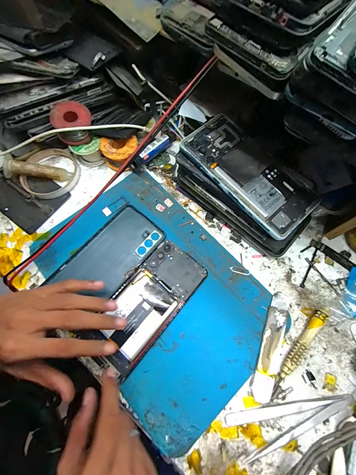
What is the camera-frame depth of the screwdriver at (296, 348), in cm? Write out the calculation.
Edge pixels: (327, 309), (270, 399)
Actual size across the line of sight ~ 11.8 cm
Apparent size = sqrt((327 - 270)**2 + (399 - 309)**2) = 107 px
Focal length ~ 220 px
Distance from the camera = focal length * actual size / apparent size = 220 * 11.8 / 107 = 24.3 cm
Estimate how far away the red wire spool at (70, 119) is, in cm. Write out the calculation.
Edge pixels: (70, 100), (70, 145)
Actual size across the line of sight ~ 6.4 cm
Apparent size = 145 - 100 = 45 px
Distance from the camera = focal length * actual size / apparent size = 220 * 6.4 / 45 = 31.3 cm
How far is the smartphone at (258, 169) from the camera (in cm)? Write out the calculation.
Edge pixels: (200, 126), (301, 223)
Actual size across the line of sight ~ 15.6 cm
Apparent size = sqrt((301 - 200)**2 + (223 - 126)**2) = 140 px
Distance from the camera = focal length * actual size / apparent size = 220 * 15.6 / 140 = 24.5 cm
